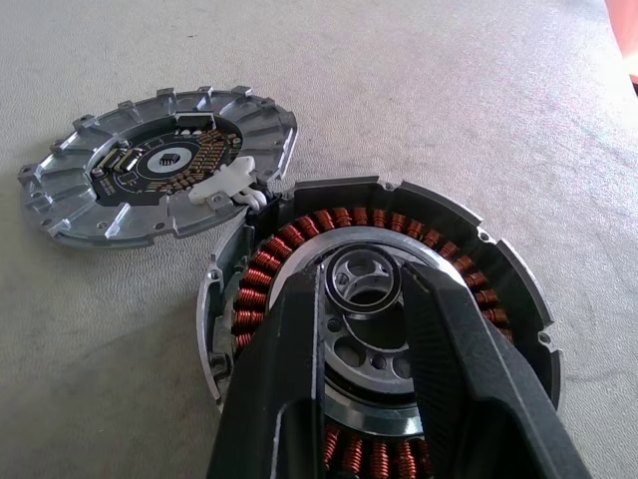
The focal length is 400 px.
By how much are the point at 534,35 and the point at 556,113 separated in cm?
9.4

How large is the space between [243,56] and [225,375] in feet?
0.55

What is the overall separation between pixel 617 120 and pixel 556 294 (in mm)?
137

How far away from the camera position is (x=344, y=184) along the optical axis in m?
0.12

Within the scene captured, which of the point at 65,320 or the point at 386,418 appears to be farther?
the point at 65,320

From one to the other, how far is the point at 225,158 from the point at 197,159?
11 millimetres

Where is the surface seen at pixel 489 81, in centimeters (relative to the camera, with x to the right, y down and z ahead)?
(9.5, -8.7, 21.2)

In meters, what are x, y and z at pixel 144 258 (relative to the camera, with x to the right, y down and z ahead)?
(-0.057, 0.006, 0.129)

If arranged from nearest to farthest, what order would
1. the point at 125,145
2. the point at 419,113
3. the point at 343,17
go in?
the point at 125,145 < the point at 419,113 < the point at 343,17

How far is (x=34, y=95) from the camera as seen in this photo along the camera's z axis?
167 millimetres

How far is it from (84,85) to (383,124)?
0.14 m

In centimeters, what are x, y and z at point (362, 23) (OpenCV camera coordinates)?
(2.8, -13.3, 23.8)

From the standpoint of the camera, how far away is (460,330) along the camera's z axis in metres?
0.07

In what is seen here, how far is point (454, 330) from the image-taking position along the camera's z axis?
6.6 centimetres

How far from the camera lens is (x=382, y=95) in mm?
193

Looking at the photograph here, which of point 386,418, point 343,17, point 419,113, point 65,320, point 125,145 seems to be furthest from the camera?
point 343,17

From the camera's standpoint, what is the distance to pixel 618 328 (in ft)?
0.42

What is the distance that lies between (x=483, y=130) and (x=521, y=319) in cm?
10.7

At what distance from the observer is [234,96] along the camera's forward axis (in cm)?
16.4

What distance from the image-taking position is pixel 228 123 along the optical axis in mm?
154

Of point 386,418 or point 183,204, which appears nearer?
point 386,418

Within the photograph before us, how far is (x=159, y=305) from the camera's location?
4.72 inches
